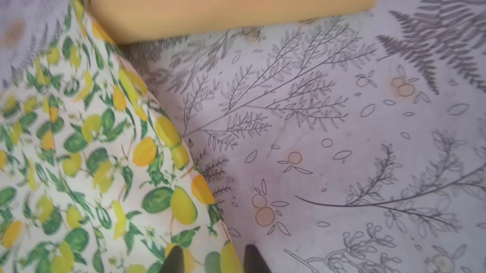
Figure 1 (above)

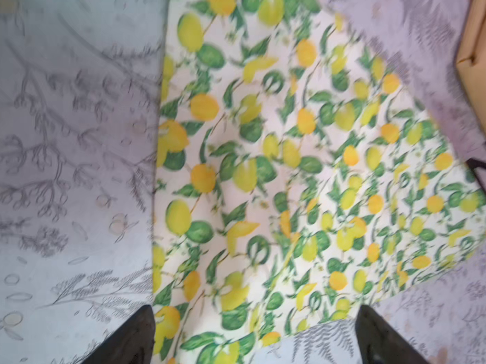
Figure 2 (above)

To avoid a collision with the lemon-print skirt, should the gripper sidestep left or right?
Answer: Left.
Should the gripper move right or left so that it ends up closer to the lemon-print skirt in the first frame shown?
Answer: Left.
